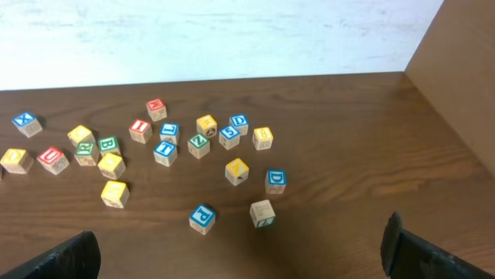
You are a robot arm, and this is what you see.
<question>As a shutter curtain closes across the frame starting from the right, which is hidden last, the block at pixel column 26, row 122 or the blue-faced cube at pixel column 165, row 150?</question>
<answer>The block.</answer>
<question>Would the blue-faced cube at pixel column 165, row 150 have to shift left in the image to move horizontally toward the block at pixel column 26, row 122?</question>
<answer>Yes.</answer>
